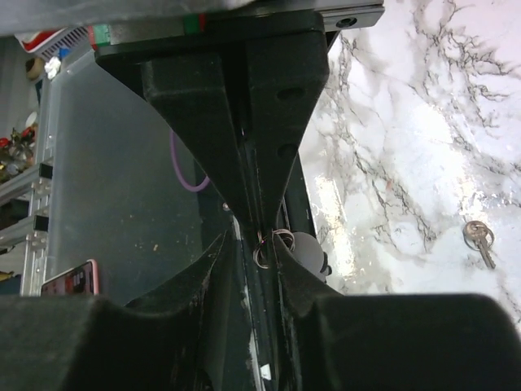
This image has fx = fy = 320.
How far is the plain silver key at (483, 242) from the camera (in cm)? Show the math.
Actual size: about 2.1 cm
Edge pixels: (475, 250), (492, 234)
Size in pixels = sqrt((492 - 475)^2 + (250 - 234)^2) = 23 px
Distance = focal length * actual size / size in pixels = 320 * 2.1 / 23 = 29.2 cm
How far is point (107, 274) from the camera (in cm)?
52.1
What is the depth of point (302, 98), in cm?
9.1
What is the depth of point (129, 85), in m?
0.097
